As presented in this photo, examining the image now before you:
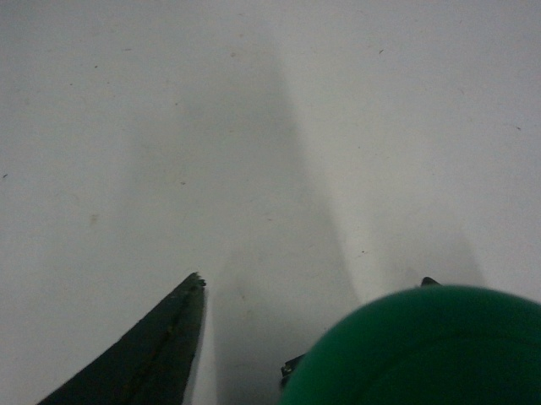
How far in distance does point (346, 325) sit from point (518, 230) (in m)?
0.09

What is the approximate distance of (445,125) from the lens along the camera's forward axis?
0.428ft

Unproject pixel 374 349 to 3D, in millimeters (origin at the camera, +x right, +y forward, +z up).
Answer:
(17, 56, -23)

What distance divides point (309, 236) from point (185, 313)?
0.160 feet

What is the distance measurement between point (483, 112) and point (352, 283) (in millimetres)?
89

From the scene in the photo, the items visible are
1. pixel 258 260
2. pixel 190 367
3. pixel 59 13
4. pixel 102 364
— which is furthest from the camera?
pixel 59 13

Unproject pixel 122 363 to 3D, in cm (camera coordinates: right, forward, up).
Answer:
(-3.0, 6.5, -3.0)

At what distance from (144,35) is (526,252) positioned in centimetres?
17.7

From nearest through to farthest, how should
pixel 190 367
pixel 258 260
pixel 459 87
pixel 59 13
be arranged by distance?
pixel 190 367 → pixel 258 260 → pixel 459 87 → pixel 59 13

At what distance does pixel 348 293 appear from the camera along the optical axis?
10.7 centimetres

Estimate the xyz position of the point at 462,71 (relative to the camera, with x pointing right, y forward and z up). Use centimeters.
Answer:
(7.9, 14.1, 5.9)

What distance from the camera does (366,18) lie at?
155 millimetres

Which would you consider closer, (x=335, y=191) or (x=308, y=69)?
(x=335, y=191)

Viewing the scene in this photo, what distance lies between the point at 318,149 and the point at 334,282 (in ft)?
0.17

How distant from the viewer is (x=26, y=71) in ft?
0.49

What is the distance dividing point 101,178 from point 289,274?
0.260 ft

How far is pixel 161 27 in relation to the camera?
0.515 ft

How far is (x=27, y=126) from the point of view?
139 millimetres

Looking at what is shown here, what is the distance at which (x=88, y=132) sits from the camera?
0.14 meters

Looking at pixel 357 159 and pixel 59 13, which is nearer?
pixel 357 159

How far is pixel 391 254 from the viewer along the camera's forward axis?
0.366ft

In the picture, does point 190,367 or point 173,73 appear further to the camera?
point 173,73

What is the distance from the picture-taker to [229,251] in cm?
11.4
